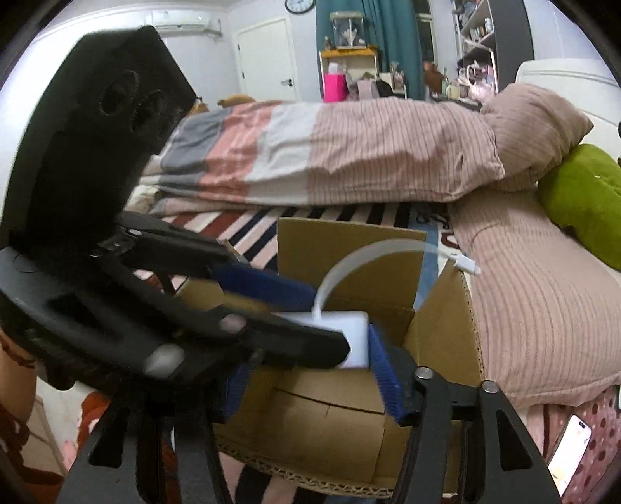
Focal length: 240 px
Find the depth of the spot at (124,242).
Roughly 9.3 centimeters from the viewpoint.
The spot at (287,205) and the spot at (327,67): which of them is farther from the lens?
I'd go with the spot at (327,67).
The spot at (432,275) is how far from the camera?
The camera is 36.5 centimeters from the spot at (432,275).
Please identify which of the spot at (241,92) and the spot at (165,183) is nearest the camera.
The spot at (165,183) is nearer the lens.
